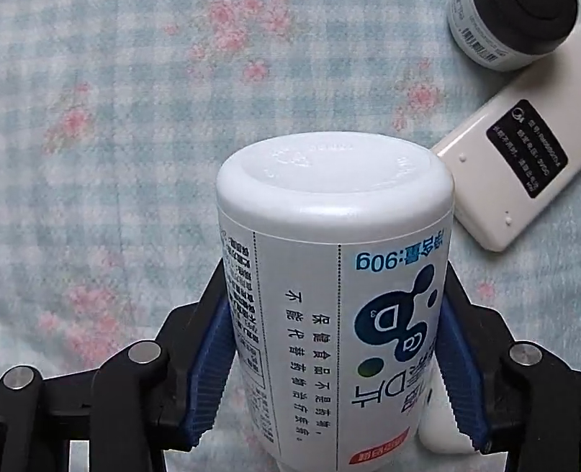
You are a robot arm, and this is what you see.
For pixel 384,258 and pixel 224,45, whose distance to the camera is larger? Pixel 224,45.
How much distance lies between pixel 73,80 and pixel 16,361, point to point? (in meters) 0.140 m.
Give the 3D distance separating pixel 22,218 and pixel 384,258. (in meters) 0.180 m.
Checking: how far is pixel 120,79 from pixel 476,124? (in meters) 0.161 m.
